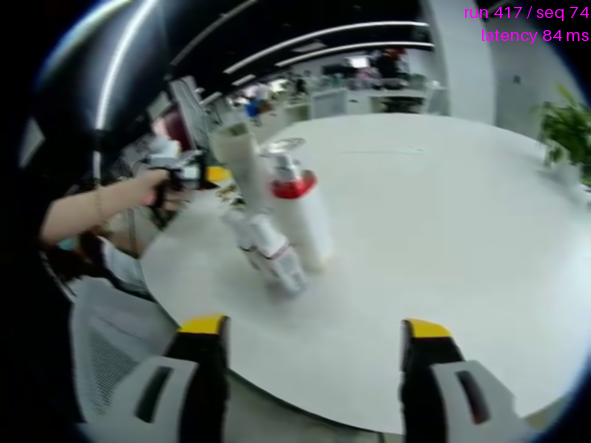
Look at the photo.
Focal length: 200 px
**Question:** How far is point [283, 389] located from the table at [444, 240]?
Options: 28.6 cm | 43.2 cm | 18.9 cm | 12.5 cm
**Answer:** 28.6 cm

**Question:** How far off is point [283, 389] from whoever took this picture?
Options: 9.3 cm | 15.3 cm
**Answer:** 15.3 cm

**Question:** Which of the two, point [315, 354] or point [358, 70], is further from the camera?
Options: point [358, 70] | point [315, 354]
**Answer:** point [358, 70]

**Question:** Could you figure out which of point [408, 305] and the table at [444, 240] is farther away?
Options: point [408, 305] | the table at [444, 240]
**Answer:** the table at [444, 240]

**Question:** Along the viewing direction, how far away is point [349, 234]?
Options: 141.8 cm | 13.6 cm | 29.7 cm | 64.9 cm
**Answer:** 29.7 cm

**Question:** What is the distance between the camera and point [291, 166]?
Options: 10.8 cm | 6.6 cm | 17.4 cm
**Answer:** 17.4 cm

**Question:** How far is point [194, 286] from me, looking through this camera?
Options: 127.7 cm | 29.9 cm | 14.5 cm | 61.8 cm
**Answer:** 29.9 cm

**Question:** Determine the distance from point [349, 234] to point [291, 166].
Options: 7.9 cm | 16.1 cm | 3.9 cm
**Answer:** 16.1 cm

